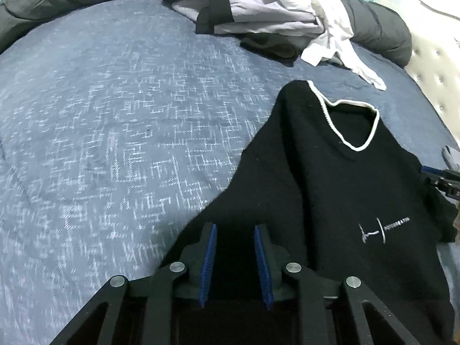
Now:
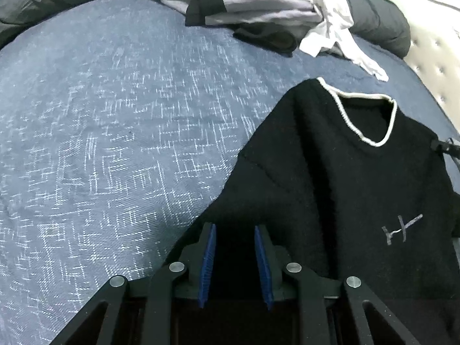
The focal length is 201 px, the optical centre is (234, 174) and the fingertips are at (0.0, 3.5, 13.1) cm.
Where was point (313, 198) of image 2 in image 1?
[300, 198]
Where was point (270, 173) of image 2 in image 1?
[268, 169]
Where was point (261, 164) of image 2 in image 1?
[261, 163]
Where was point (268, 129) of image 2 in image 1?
[267, 132]
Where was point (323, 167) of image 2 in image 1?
[309, 169]
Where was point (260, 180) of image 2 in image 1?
[260, 175]
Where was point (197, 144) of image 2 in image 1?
[207, 142]
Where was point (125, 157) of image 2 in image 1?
[144, 150]
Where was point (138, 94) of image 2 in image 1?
[154, 96]
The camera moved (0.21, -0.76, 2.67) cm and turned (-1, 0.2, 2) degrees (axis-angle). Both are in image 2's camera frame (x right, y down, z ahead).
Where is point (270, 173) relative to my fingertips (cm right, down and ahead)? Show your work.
In image 1: (268, 169)
Lens distortion: small
Without the rotation = (268, 169) rotated by (1, -0.2, -2) degrees = (267, 164)
Disparity in y = 164 - 173 = -9 px, too small to triangulate
Depth ≈ 15.4 cm
Right of the camera = (x - centre x) · depth / focal length = (270 - 234) · 15.4 / 201 = 2.8 cm
Down from the camera = (y - centre y) · depth / focal length = (173 - 174) · 15.4 / 201 = -0.1 cm
Offset = (right, down, depth) - fingertips = (2.8, -0.1, 15.4) - (0.0, 3.5, 13.1) = (2.8, -3.6, 2.3) cm
Would closing now pinch that exact spot? no
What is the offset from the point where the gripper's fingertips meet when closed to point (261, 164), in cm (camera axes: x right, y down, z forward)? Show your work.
In image 1: (261, 163)
Lens distortion: small
Without the rotation = (261, 163) rotated by (1, -0.2, -2) degrees = (260, 159)
Disparity in y = 159 - 164 = -5 px, too small to triangulate
Depth ≈ 15.7 cm
Right of the camera = (x - centre x) · depth / focal length = (261 - 234) · 15.7 / 201 = 2.1 cm
Down from the camera = (y - centre y) · depth / focal length = (164 - 174) · 15.7 / 201 = -0.8 cm
Offset = (right, down, depth) - fingertips = (2.1, -0.8, 15.7) - (0.0, 3.5, 13.1) = (2.1, -4.3, 2.6) cm
Would closing now pinch that exact spot? no
